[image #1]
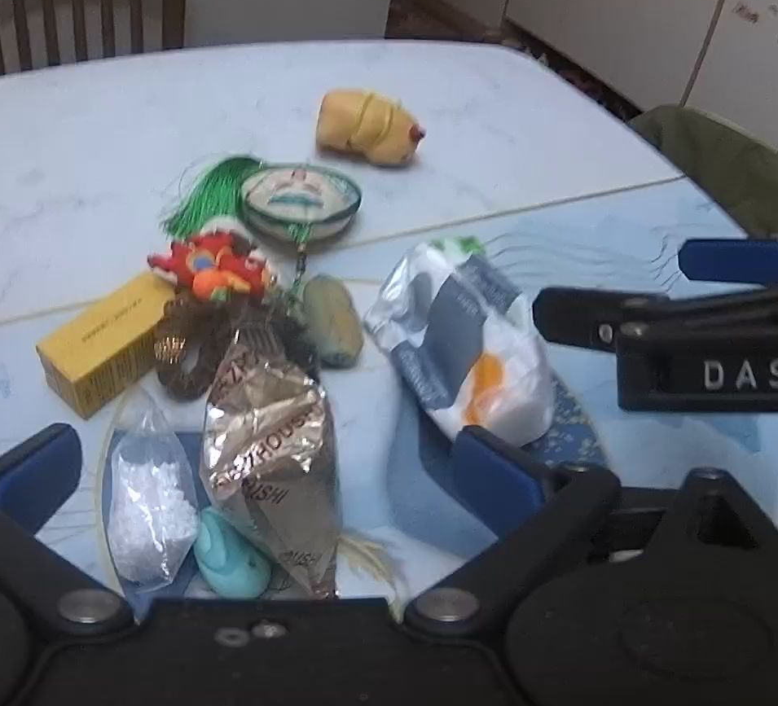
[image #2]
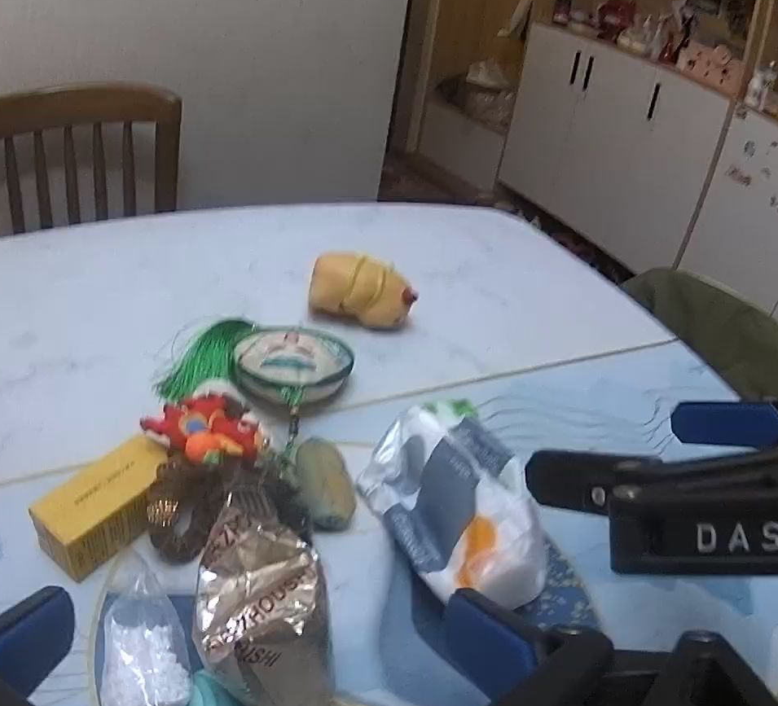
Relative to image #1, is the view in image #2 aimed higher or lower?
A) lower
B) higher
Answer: B)
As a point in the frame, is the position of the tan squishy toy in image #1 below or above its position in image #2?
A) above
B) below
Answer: A)
